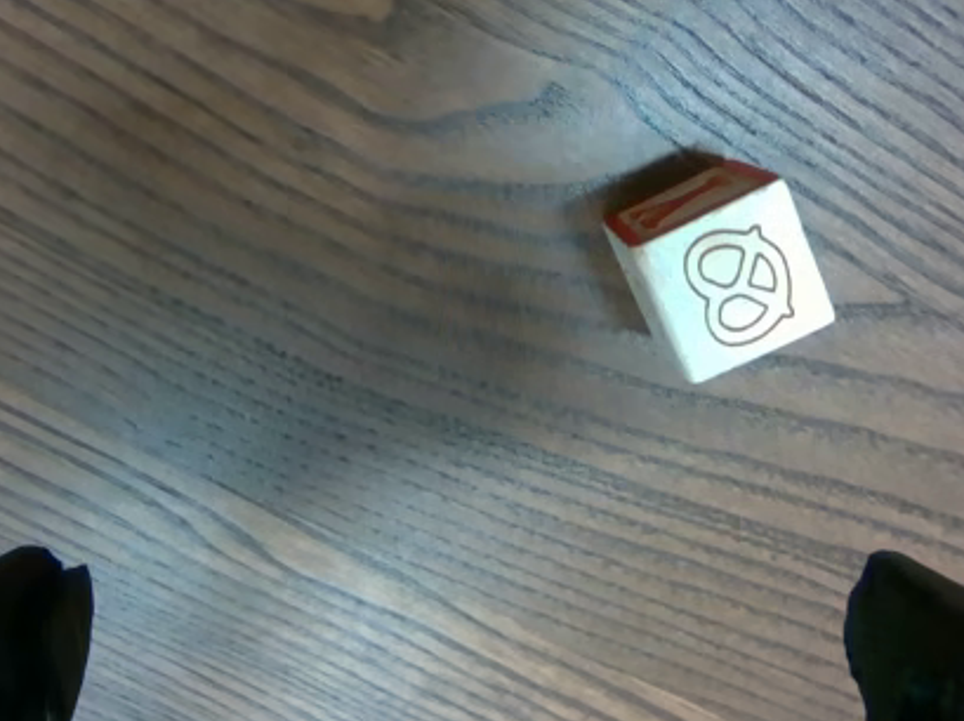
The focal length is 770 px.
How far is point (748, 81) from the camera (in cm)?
15.9
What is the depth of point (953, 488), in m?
0.188
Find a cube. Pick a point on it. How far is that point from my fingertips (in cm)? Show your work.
Where the fingertips would meet: at (434, 595), depth: about 9.5 cm
Cube: at (712, 248), depth: about 13.9 cm
Forward = object depth - fingertip depth = 13.9 - 9.5 = 4.4 cm
Right of the fingertips: about 5.0 cm
Down from the fingertips: about -4.8 cm
Straight-line distance = sqrt(forward^2 + right^2 + down^2) = sqrt(4.4^2 + 5.0^2 + (-4.8)^2) = 8.2 cm
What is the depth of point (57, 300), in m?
0.174
